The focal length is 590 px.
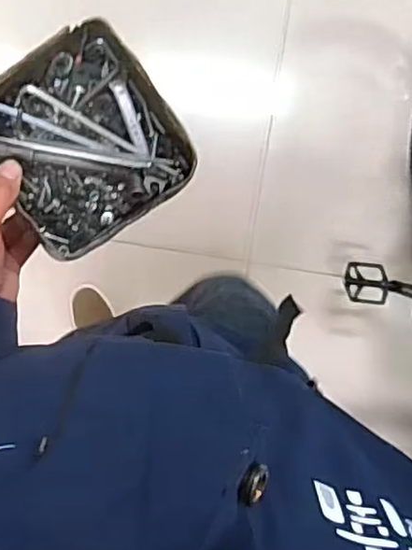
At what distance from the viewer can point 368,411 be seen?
145.6 cm

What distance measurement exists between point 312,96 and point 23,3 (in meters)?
0.774

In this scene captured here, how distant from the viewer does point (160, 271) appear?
1.530 meters

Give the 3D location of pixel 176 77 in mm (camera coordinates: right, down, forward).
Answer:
(-86, -510, 1557)

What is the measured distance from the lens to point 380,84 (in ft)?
5.135

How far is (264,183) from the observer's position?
1522 mm

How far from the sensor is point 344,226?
1.568 meters

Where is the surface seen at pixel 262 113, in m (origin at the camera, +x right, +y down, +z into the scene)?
(0.131, -0.403, 1.549)

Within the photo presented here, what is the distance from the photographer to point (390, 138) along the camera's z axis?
1.573 meters

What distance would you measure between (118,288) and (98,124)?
1026 millimetres

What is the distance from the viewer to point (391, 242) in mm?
1567

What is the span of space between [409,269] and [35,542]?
1445 mm

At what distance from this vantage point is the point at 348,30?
1546mm

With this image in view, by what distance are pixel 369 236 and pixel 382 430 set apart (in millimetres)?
464

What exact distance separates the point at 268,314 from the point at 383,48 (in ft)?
3.237

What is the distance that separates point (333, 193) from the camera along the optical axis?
1.575m

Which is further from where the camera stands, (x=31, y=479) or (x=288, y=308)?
(x=288, y=308)

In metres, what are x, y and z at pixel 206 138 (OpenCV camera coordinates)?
(-0.007, -0.339, 1.515)

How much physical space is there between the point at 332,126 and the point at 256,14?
338 mm
